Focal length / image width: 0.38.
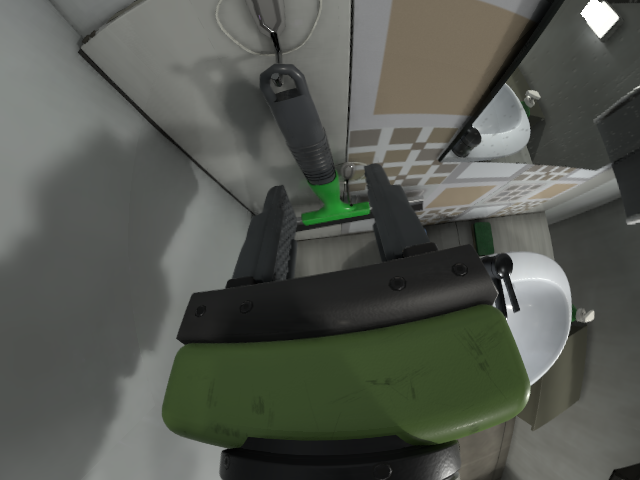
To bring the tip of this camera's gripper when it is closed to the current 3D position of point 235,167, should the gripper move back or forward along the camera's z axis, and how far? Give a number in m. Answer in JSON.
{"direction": "forward", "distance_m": 0.042}

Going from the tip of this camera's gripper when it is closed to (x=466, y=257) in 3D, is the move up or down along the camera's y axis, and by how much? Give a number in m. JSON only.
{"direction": "down", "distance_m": 0.034}

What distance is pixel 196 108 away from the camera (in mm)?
115

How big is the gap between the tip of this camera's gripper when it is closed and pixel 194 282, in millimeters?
113

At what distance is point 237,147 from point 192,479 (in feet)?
0.765

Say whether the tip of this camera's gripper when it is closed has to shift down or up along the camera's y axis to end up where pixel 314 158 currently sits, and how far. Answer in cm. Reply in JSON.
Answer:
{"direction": "up", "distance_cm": 2.2}

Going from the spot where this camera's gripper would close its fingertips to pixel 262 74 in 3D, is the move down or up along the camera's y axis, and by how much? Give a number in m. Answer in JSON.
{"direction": "up", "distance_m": 0.037}

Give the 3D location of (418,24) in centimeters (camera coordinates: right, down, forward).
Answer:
(4.5, -9.7, 7.3)

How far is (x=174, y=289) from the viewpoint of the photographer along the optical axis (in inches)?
5.24

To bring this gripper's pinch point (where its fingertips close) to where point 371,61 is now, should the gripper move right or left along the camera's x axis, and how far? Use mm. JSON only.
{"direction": "right", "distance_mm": 21}

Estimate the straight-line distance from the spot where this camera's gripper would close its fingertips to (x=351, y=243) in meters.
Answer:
0.381

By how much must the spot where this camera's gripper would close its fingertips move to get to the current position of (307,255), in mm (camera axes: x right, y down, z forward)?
(-32, 63, 376)

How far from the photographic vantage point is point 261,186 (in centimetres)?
23.9

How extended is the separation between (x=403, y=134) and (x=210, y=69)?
0.142 metres

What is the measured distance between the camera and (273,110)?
0.102 meters

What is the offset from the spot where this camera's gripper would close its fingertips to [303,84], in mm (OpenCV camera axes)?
(-12, -37, -62)

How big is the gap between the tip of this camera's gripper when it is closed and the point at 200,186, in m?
0.109

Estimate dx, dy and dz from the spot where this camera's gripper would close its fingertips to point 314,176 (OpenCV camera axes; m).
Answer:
(-0.009, -0.017, 0.023)

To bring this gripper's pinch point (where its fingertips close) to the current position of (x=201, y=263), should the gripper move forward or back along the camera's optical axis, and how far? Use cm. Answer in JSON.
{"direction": "forward", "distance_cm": 2.2}

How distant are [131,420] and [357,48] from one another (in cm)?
20.7
